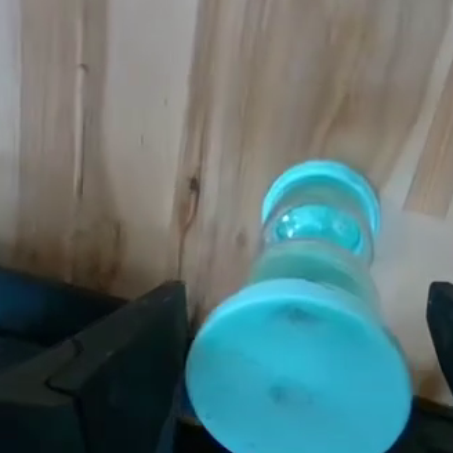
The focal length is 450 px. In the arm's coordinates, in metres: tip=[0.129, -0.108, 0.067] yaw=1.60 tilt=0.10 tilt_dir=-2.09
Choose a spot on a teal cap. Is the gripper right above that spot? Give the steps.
Teal cap: pixel (299, 381)
Going straight down, the gripper lands at: (305, 305)
Offset right in the picture: about -0.001 m
Offset up in the picture: about -0.002 m
Picture right, in the arm's axes = (cos(yaw), sin(yaw)) = (cos(1.60), sin(1.60)) = (-0.029, 1.000)
Picture up, in the arm's axes = (-sin(yaw), cos(yaw)) = (-1.000, -0.029)
Move = offset right * picture right + offset up * picture up = -0.001 * (-0.029, 1.000) + (-0.002) * (-1.000, -0.029) = (0.002, -0.001) m
Goal = tip + move = (0.129, -0.108) + (0.002, -0.001) = (0.131, -0.109) m
Length of the move = sqrt(0.002^2 + (-0.001)^2) = 0.002 m
Lined up (within 0.02 m)? 0.002 < 0.02, so yes
